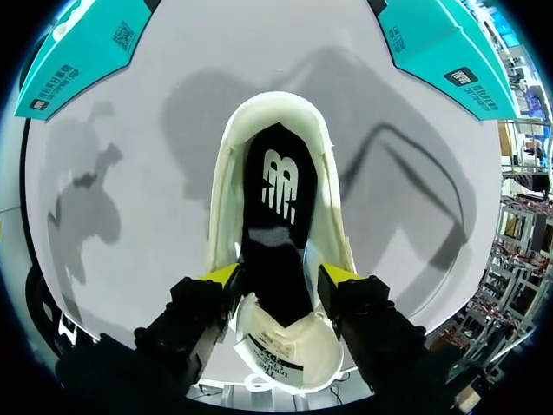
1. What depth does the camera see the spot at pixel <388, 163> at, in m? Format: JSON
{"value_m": 0.199}
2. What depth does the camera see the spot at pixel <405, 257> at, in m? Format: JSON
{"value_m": 0.229}
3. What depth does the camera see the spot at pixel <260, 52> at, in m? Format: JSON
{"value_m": 0.161}
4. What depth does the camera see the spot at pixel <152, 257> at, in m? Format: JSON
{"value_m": 0.197}
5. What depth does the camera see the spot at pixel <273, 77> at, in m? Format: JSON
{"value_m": 0.170}
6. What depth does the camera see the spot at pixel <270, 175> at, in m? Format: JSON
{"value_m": 0.147}
